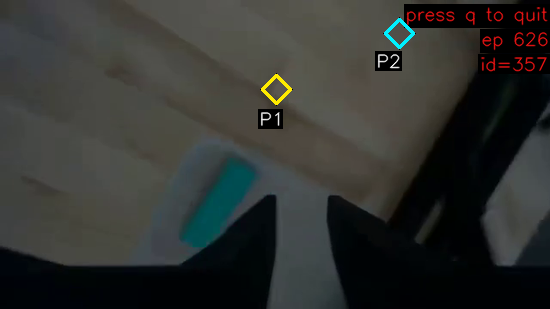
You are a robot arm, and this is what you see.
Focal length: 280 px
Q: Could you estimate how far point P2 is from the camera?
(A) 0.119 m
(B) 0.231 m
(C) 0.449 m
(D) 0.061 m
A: B
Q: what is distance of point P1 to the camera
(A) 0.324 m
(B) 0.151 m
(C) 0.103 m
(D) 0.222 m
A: D
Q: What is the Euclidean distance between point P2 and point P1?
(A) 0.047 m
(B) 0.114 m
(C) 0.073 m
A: B
